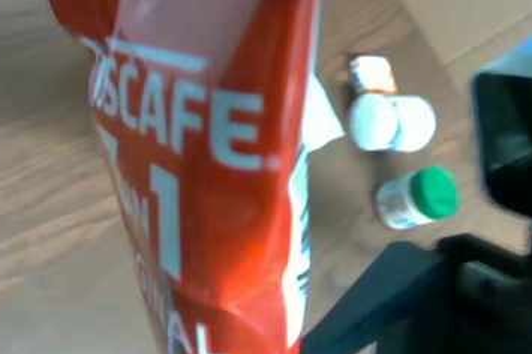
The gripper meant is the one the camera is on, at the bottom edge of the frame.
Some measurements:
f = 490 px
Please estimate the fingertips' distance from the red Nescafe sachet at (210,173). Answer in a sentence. The red Nescafe sachet at (210,173) is located 5.2 centimetres from the end effector's fingertips.
